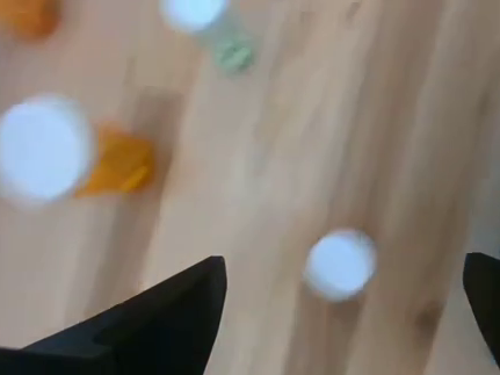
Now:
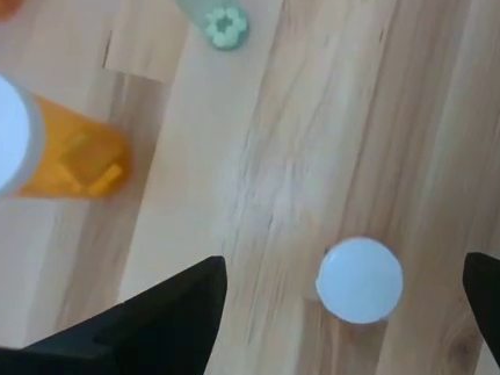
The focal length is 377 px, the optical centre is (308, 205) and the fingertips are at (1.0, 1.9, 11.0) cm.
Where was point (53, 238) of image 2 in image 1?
[86, 232]
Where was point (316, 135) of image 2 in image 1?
[310, 142]
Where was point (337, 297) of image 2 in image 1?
[323, 281]
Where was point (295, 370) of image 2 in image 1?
[289, 343]
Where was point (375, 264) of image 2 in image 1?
[356, 251]
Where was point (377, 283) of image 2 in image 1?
[357, 267]
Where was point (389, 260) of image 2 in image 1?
[368, 247]
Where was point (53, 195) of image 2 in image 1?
[88, 196]
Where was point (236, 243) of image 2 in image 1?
[241, 234]
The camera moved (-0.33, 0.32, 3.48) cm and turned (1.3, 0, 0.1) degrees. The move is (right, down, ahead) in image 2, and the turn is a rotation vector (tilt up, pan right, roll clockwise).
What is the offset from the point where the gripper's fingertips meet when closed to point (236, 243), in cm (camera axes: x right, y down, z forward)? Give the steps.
In image 1: (241, 234)
Lens distortion: small
Without the rotation = (241, 234) rotated by (-1.3, 0, -0.1) degrees = (241, 243)
Parallax in x = 241 - 236 = 5 px, too small to triangulate
Estimated depth ≈ 17.8 cm
Right of the camera = (x - centre x) * depth / focal length = (236 - 308) * 17.8 / 377 = -3.4 cm
Down from the camera = (y - centre y) * depth / focal length = (243 - 205) * 17.8 / 377 = 1.8 cm
From the fingertips = (right, down, depth) - fingertips = (-3.4, 1.8, 17.8) - (1.0, 1.9, 11.0) = (-4.4, -0.1, 6.8) cm
Between the fingers? no
